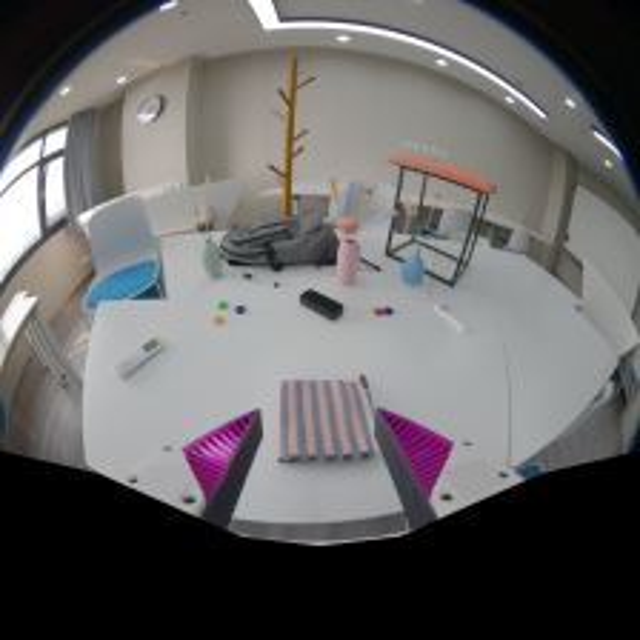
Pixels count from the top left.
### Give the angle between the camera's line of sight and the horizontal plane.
approximately 39 deg

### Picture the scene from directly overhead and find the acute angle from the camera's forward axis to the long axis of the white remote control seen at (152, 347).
approximately 30 deg

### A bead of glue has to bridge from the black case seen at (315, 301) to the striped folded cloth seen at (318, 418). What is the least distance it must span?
approximately 215 mm

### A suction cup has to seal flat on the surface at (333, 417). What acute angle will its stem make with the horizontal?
approximately 87 deg

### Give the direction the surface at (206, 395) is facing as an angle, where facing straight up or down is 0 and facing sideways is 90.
approximately 0 deg

